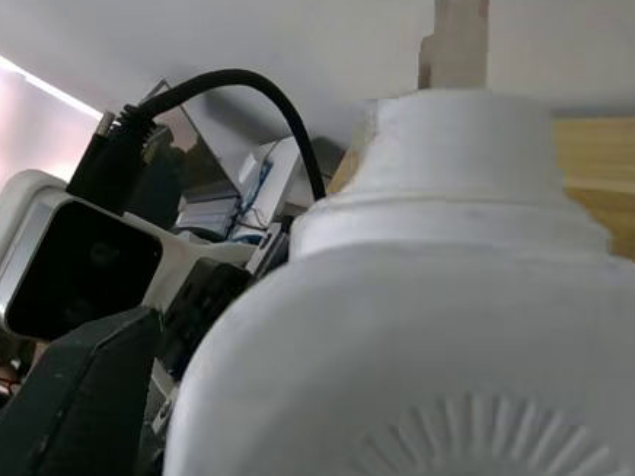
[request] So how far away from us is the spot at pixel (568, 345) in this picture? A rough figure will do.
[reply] 6 centimeters or so.
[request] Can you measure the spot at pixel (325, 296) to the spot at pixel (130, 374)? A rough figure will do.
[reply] ~4 centimeters
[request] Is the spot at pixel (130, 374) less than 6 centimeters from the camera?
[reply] no
